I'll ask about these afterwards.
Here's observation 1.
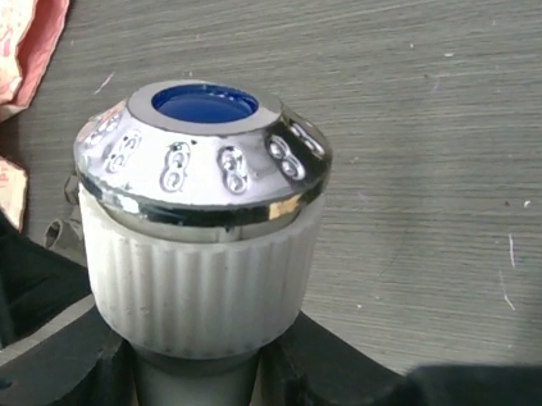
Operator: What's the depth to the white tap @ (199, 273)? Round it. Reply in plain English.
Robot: 8 cm, roughly.
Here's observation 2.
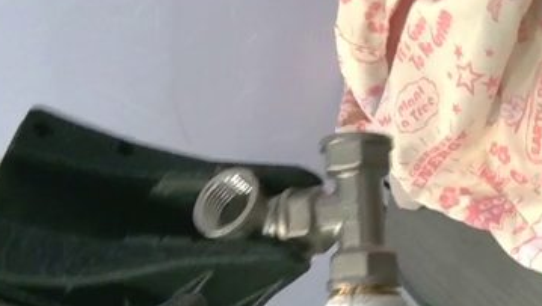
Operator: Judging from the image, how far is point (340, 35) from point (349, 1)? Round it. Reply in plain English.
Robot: About 4 cm, straight-line.
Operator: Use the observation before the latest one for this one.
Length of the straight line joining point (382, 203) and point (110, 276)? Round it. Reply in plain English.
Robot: Somewhere around 26 cm.
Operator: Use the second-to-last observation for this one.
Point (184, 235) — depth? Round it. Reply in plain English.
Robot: Its depth is about 8 cm.
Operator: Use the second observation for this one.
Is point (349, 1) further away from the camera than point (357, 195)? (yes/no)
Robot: Yes
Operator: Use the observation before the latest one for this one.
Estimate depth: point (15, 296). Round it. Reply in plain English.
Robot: Close to 31 cm.
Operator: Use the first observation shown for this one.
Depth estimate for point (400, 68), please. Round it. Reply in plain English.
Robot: I'd say 33 cm.
